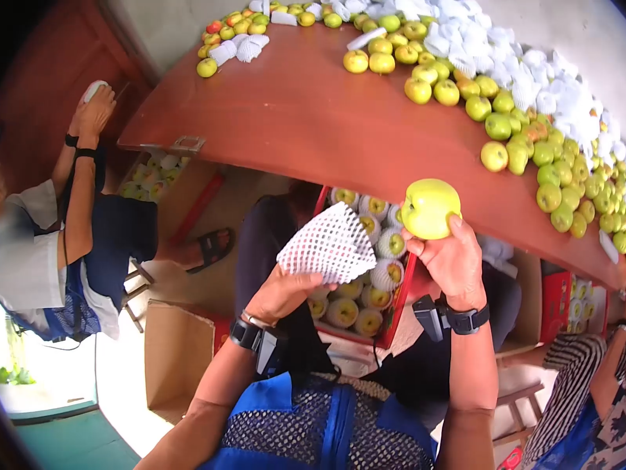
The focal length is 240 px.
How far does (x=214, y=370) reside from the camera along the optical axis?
288mm

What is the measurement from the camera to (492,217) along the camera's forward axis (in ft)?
1.224

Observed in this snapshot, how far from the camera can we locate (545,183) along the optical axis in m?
0.327

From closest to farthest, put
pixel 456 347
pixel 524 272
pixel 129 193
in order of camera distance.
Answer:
pixel 456 347, pixel 524 272, pixel 129 193

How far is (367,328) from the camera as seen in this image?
56.8cm

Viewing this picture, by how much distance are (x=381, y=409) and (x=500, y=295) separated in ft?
0.869

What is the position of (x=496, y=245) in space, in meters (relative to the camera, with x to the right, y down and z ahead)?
(0.590, 0.030, 0.611)

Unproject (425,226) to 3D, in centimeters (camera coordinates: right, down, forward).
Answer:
(11.4, -0.9, 22.7)

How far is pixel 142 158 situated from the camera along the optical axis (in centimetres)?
73.7

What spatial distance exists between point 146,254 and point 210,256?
0.934ft

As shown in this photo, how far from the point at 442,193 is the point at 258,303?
261 mm

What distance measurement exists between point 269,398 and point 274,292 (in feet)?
0.454

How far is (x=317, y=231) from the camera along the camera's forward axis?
296mm

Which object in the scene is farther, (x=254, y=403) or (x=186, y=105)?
(x=186, y=105)

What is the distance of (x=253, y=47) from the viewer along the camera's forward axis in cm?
55.4

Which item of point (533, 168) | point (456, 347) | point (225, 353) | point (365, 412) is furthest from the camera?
point (533, 168)

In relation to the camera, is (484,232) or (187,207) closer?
(484,232)

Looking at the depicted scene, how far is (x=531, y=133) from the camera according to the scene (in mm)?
366

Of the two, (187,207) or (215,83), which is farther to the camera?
(187,207)

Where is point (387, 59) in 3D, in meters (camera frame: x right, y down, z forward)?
(0.169, -0.429, 0.451)

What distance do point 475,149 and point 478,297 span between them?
0.359 meters

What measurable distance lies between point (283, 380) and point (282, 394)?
0.079ft

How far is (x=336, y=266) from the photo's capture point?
0.948 ft
